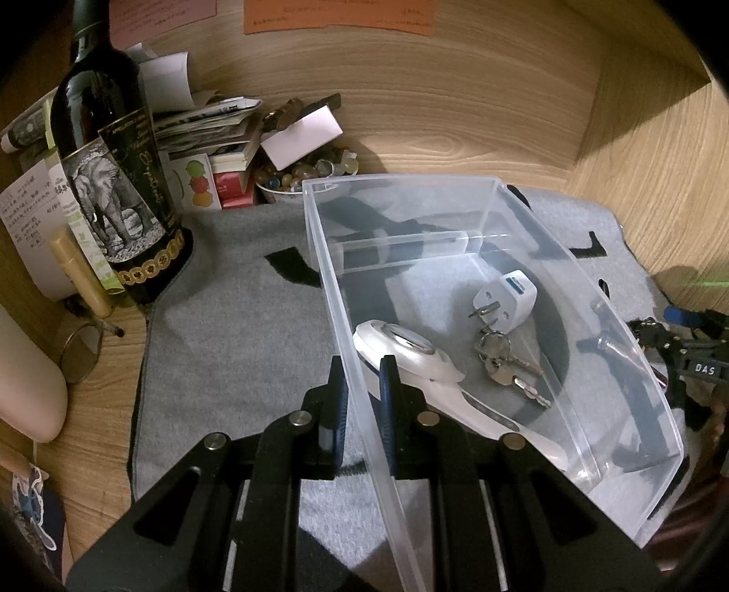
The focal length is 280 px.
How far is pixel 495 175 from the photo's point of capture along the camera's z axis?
0.37 m

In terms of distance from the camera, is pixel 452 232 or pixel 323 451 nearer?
pixel 323 451

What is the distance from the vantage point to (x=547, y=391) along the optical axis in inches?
6.37

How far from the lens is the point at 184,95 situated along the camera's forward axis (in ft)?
0.45

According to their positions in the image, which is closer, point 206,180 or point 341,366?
point 341,366

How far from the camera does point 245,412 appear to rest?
0.482ft

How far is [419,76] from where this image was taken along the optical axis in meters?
0.25

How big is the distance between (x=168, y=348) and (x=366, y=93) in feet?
1.05

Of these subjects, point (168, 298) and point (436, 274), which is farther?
point (436, 274)

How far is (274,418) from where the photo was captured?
147 millimetres

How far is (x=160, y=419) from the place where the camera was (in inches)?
5.30

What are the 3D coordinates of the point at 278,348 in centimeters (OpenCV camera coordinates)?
(-5.8, 3.5, 17.7)

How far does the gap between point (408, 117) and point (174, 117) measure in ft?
0.85

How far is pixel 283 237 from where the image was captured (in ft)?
0.77

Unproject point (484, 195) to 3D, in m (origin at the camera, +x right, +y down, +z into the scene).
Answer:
(0.100, -0.085, 0.211)

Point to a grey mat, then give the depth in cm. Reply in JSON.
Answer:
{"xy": [237, 318], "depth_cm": 18.8}

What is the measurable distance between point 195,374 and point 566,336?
25.8 cm

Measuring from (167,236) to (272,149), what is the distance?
12.4 cm
